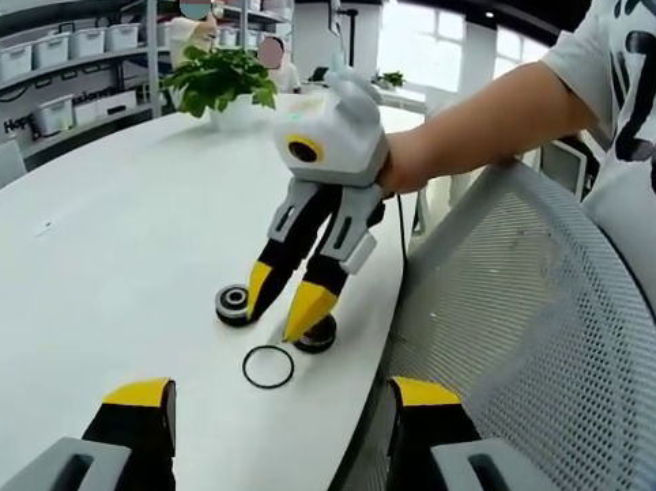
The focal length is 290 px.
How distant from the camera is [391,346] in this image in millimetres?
288

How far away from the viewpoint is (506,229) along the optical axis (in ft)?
0.788

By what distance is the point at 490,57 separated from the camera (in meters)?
3.518

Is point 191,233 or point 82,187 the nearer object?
point 191,233

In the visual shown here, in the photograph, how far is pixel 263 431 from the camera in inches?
7.06

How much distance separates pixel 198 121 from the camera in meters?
1.004

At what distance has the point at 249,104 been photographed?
844 millimetres

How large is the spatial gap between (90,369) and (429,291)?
0.362 metres

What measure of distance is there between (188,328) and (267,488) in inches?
6.56

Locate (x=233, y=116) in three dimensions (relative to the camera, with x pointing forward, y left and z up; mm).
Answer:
(818, 291, 415)

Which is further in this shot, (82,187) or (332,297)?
(82,187)

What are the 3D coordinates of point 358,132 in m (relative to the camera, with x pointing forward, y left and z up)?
(0.188, -0.022, 0.077)

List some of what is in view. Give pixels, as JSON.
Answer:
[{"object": "mesh chair", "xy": [543, 329]}]

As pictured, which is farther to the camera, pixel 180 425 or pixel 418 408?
pixel 180 425

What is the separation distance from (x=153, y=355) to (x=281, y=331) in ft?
0.409

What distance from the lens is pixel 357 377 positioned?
23.0 cm

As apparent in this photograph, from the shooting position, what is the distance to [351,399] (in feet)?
0.695

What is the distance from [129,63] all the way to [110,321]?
288.6 centimetres
